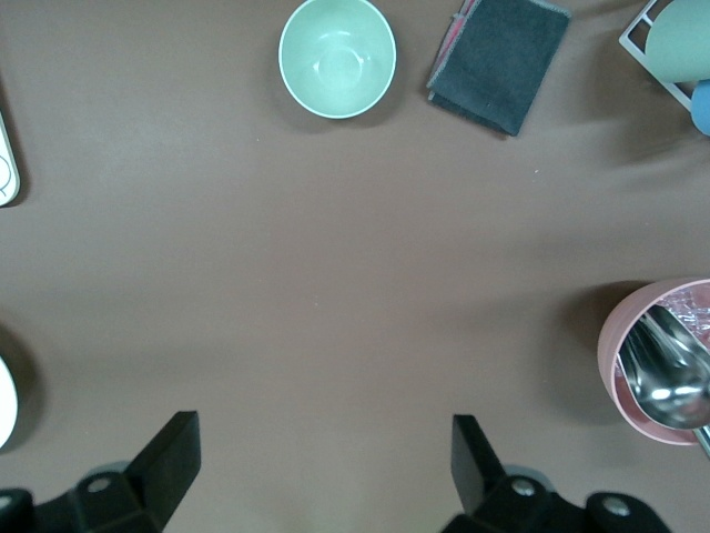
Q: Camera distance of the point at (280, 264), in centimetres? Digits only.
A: 53.3
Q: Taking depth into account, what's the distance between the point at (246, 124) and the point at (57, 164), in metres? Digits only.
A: 0.235
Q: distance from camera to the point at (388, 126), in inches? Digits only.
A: 19.5
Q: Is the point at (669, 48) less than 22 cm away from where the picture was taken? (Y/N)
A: N
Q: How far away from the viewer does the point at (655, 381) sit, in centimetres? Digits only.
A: 49.6
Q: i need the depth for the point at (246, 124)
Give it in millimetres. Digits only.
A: 496
